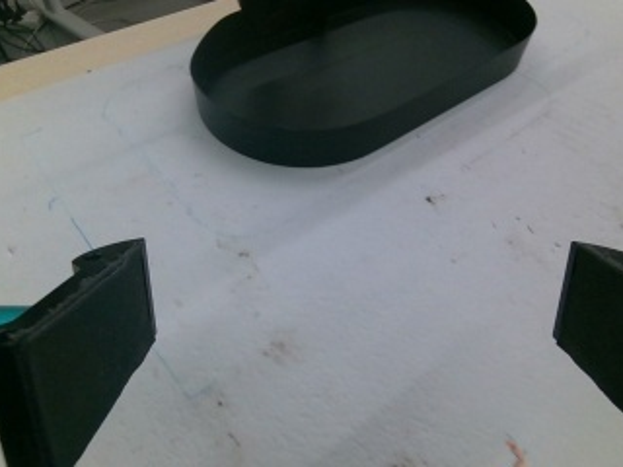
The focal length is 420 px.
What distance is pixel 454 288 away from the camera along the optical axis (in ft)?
0.709

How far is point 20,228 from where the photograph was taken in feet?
0.747

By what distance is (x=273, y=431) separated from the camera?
172 millimetres

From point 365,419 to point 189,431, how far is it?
2.83 inches

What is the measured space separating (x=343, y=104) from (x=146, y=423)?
0.232 meters

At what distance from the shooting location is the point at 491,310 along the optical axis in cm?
21.0

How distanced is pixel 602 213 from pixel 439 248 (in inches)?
4.30

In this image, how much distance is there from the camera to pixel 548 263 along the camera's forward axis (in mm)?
228

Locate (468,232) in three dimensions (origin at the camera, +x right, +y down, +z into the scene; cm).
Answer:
(8.9, -0.1, 23.9)

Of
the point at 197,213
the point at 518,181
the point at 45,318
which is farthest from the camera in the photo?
the point at 518,181

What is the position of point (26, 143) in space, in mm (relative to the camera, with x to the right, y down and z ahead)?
(-182, -58, 268)

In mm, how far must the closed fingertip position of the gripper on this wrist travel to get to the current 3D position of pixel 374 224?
129

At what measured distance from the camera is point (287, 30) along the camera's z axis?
351 mm

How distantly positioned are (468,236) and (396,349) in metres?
0.083

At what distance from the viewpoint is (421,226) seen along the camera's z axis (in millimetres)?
240

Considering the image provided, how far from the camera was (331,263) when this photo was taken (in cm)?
22.2

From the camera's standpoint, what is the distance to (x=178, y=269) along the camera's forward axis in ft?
0.709

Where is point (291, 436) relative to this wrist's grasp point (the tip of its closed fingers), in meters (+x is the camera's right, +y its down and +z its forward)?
(-0.018, 0.075, 0.057)

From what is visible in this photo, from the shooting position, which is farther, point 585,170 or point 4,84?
point 4,84

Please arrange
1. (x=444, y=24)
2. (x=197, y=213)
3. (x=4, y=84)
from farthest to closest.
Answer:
(x=444, y=24), (x=4, y=84), (x=197, y=213)

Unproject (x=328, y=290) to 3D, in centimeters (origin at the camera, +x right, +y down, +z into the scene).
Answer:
(0.8, 2.9, 21.2)

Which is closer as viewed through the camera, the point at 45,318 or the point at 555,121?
the point at 45,318

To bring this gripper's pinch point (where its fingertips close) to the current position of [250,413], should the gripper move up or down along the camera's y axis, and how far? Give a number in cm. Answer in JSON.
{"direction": "down", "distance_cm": 6.8}

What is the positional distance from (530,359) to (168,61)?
12.53 inches

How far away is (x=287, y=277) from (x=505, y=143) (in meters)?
0.182

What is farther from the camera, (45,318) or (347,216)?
(347,216)

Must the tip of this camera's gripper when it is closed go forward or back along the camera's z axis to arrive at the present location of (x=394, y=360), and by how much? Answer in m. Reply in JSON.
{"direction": "forward", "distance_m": 0.078}
